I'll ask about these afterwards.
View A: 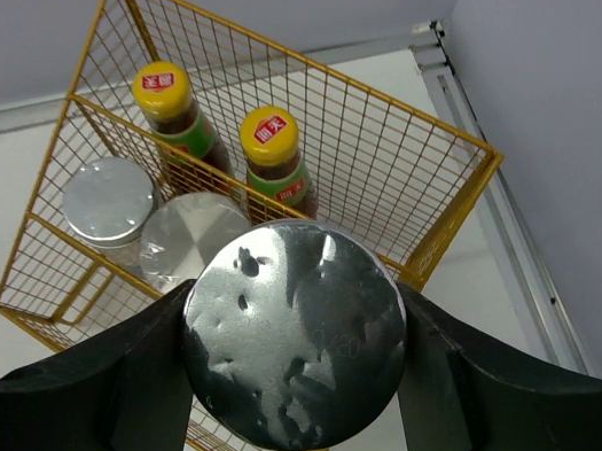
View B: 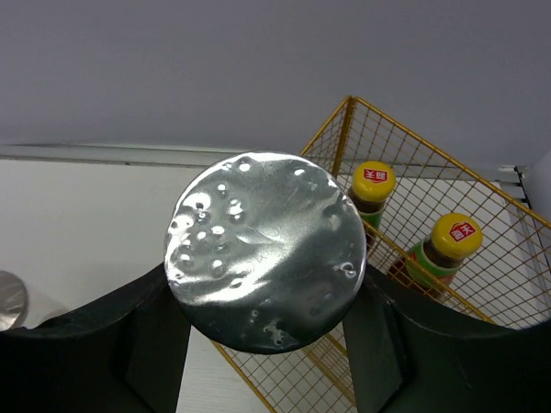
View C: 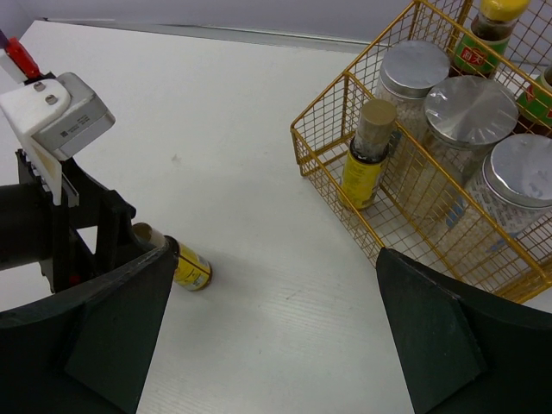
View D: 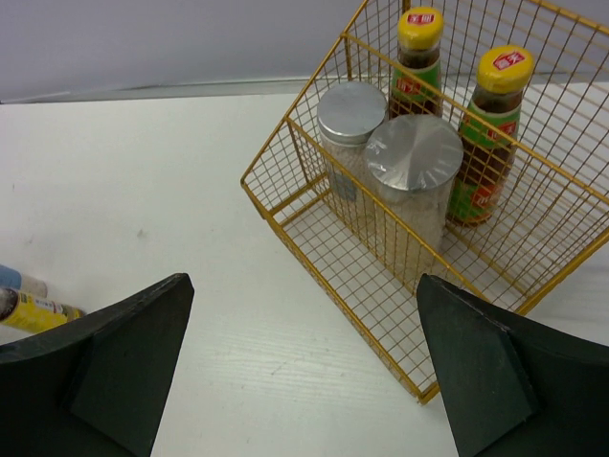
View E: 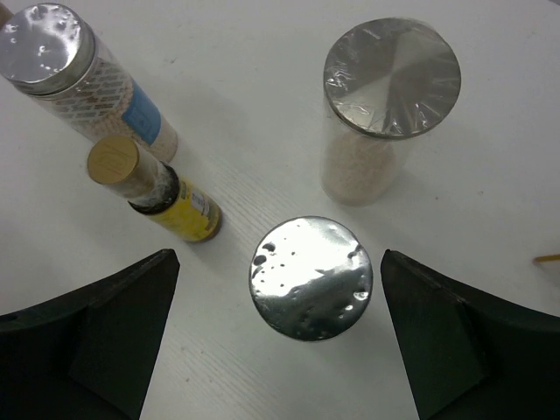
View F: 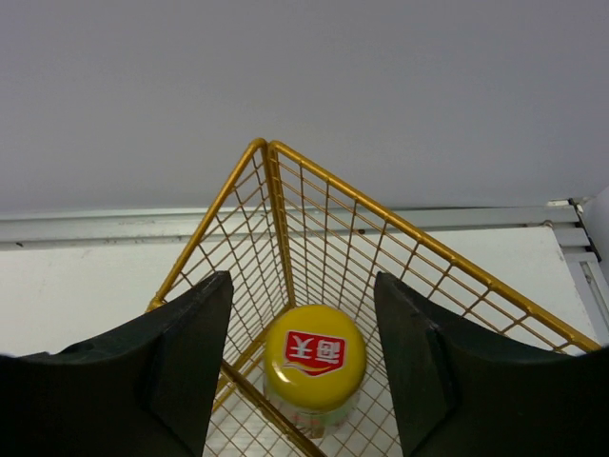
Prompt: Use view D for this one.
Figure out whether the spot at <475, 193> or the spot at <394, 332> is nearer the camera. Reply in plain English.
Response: Looks like the spot at <475, 193>.

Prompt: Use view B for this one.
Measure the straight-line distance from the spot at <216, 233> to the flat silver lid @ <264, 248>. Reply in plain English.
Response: Close to 1.4 cm.

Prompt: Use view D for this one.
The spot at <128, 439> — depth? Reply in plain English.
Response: Its depth is about 9.8 cm.

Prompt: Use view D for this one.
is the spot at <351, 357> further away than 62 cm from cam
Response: No.

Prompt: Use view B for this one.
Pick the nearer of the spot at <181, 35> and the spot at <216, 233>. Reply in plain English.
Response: The spot at <216, 233> is closer.

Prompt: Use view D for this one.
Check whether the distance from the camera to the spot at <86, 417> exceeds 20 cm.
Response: No.

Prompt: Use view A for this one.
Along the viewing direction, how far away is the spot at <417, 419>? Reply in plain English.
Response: Depth: 11.0 cm.

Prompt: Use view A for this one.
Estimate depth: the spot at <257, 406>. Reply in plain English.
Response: I'd estimate 10.5 cm.

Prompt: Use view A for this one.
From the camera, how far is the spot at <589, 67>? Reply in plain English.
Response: Roughly 36.2 cm from the viewpoint.

